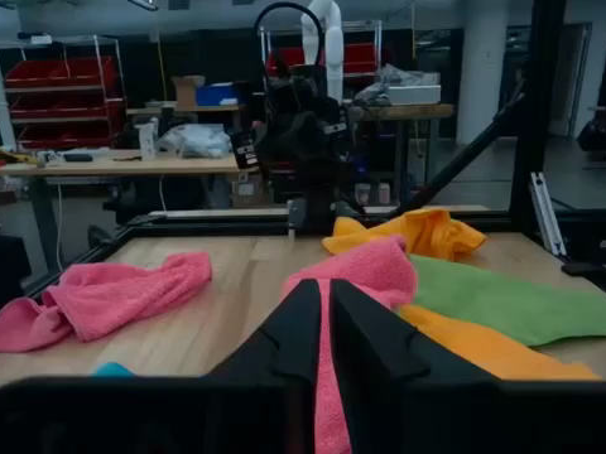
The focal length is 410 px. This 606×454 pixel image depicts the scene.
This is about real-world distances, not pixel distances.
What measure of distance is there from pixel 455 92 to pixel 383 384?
173.78 inches

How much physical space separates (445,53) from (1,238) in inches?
151.91

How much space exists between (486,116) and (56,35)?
454.6 cm

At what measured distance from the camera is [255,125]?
59.1 cm

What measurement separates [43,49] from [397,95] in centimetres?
420.4

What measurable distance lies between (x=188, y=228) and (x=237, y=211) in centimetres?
13.9

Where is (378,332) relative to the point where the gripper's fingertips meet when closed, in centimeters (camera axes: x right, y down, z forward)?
(0.6, -0.1, -3.6)

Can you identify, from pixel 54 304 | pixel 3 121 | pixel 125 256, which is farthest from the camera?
pixel 3 121

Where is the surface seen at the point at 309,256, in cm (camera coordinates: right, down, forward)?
(1.1, 4.8, 65.8)

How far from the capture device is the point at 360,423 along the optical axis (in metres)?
0.078

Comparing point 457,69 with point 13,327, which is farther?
point 457,69

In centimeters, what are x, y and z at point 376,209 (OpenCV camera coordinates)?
(15.4, -3.5, 86.1)

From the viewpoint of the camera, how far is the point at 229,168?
77.15 inches

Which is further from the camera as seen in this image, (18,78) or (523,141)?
(18,78)

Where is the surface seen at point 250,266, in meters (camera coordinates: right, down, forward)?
(-0.081, 0.061, 0.627)

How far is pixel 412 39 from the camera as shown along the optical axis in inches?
145.89

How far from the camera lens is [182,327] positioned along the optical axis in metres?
0.467

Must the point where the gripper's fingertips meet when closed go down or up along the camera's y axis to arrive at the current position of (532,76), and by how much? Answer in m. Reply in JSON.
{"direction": "up", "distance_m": 0.261}

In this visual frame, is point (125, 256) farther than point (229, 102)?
No

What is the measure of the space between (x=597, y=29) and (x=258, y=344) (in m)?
5.206

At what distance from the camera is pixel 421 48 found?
390.4 cm

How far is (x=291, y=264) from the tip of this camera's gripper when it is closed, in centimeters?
52.4

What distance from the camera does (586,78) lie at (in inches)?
161.70

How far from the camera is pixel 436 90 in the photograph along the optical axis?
2.082m

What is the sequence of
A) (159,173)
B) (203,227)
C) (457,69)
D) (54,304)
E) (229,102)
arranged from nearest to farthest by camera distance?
(54,304) → (203,227) → (159,173) → (229,102) → (457,69)

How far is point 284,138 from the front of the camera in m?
0.554

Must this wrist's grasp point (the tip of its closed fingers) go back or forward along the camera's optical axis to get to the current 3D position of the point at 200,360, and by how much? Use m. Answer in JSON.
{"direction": "forward", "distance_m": 0.295}
